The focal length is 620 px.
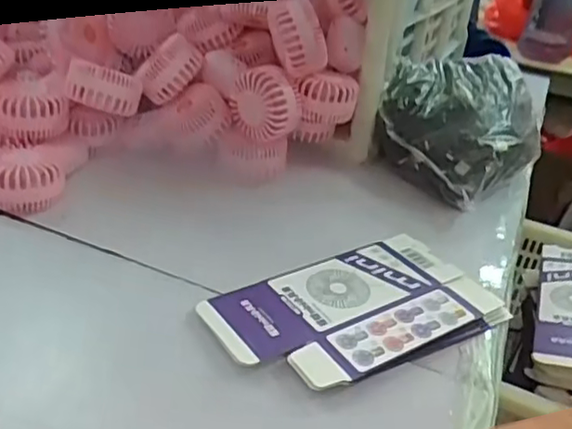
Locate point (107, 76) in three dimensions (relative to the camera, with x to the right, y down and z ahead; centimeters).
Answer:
(-17.2, -13.3, 59.3)

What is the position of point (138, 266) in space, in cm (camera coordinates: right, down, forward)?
(-12.2, 4.3, 51.1)

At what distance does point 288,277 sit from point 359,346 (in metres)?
0.09

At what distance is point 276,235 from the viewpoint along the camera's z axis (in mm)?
625

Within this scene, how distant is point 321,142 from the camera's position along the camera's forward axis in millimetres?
689

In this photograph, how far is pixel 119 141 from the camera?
2.084 ft

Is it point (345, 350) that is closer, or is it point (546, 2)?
point (345, 350)

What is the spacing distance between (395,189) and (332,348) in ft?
0.85

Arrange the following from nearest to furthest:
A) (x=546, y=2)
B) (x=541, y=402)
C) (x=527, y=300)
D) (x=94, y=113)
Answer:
(x=541, y=402) < (x=94, y=113) < (x=527, y=300) < (x=546, y=2)

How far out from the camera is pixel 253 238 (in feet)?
2.08

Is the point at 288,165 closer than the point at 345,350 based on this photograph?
No

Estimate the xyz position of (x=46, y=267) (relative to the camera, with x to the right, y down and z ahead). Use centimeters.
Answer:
(-20.5, 4.6, 52.9)

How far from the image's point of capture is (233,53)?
63.8 cm

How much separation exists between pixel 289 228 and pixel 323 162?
13.3 cm

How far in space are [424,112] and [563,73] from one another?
483 millimetres

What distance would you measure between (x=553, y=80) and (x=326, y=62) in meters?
0.58

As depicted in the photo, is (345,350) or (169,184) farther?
(169,184)

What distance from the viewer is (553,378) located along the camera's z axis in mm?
586

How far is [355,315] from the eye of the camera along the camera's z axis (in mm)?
475

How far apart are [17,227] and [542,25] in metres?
0.88

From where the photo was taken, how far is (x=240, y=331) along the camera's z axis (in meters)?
0.45

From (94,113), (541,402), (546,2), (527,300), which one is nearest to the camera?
(541,402)

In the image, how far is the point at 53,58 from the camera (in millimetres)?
664
